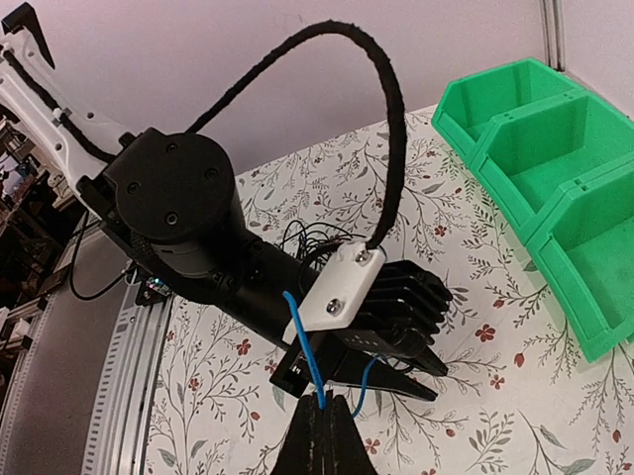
Q: distance between pixel (x=215, y=284) and pixel (x=167, y=252), in cm? Answer: 5.5
Depth to pixel (x=167, y=252), please. Report lengths in cm. Answer: 14.8
From the camera, how far is pixel (x=144, y=108), in cm? Answer: 56.7
how far behind pixel (x=192, y=231), depth-wise, is pixel (x=215, y=284), in cm? Answer: 6.5
From the camera, how far is pixel (x=108, y=209), in cm? Answer: 20.3
Find the real distance, not the image one, between pixel (x=222, y=33) and pixel (x=144, y=108). Report lengths in cm. Answer: 22.0
Which is nearer in depth, pixel (x=222, y=33) or pixel (x=597, y=336)? Answer: pixel (x=597, y=336)
